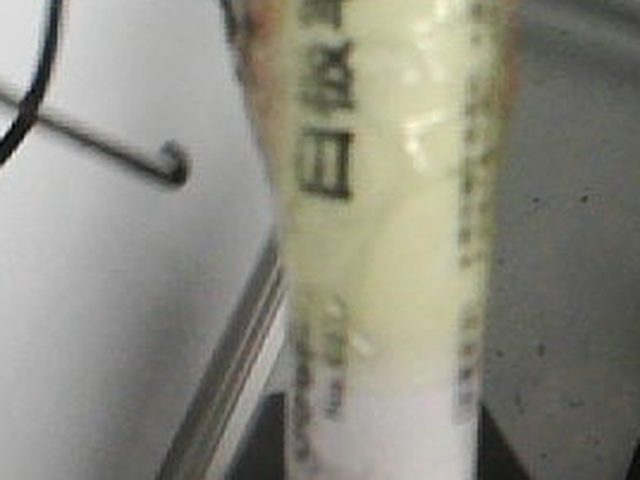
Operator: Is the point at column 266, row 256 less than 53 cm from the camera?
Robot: Yes.
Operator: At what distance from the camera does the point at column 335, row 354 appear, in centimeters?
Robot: About 8.5 cm.
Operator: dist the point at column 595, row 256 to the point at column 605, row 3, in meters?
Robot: About 0.247 m.
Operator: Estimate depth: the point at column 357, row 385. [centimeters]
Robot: About 8.6 cm.
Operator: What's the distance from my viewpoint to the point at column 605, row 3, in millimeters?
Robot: About 1113 mm.
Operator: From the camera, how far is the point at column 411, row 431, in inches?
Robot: About 3.4 in.
